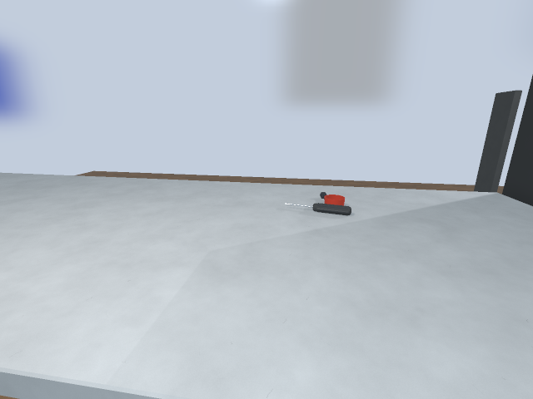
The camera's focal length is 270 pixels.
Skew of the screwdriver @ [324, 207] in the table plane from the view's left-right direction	21 degrees
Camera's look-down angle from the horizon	16 degrees
